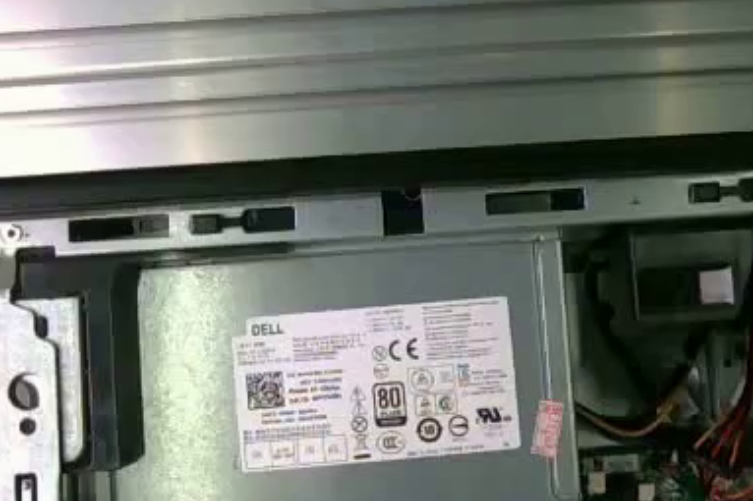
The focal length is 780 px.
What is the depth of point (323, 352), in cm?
21.5
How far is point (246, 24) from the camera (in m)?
0.381
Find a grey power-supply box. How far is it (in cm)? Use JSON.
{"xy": [368, 386], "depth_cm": 21.5}
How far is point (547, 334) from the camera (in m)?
0.217
